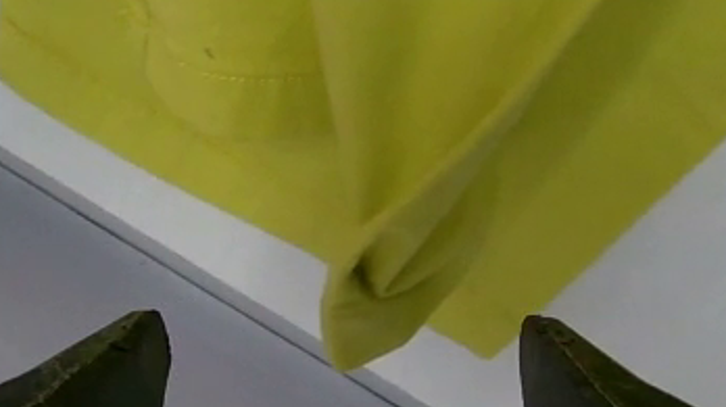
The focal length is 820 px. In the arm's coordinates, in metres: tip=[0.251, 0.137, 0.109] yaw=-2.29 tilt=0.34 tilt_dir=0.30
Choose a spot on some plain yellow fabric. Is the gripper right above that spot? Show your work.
Plain yellow fabric: pixel (245, 11)
Going straight down, the gripper lands at: (455, 83)
Gap right in the image ≈ -0.053 m
Gap up in the image ≈ 0.019 m
Image right, in the arm's axes = (cos(yaw), sin(yaw)) = (cos(-2.29), sin(-2.29)) = (-0.659, -0.752)
Image up, in the arm's axes = (-sin(yaw), cos(yaw)) = (0.752, -0.659)
Move = gap right × image right + gap up × image up = -0.053 × (-0.659, -0.752) + 0.019 × (0.752, -0.659) = (0.049, 0.027) m
New position = tip + move = (0.251, 0.137) + (0.049, 0.027) = (0.300, 0.164) m
Distance to move = √(0.049² + 0.027²) = 0.056 m
Lined up (within 0.02 m)? 0.056 ≥ 0.02, so no
